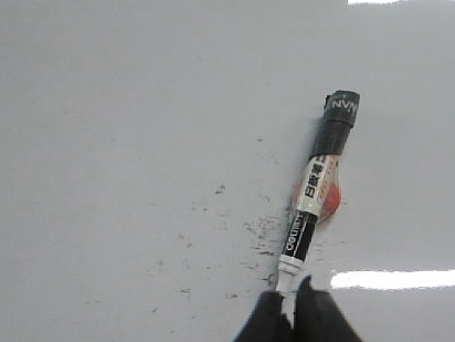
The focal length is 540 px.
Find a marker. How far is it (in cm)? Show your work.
Position in the image: (342, 103)
Endpoints: (289, 290), (350, 92)
Apparent size = √((350 − 289)² + (290 − 92)²) = 207 px
Physical size ≈ 12.6 cm
Depth = focal length × physical size / apparent size = 540 × 12.6 / 207 = 32.9 cm
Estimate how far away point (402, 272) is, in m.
0.334
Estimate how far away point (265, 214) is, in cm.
34.1
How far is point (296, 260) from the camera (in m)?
0.313
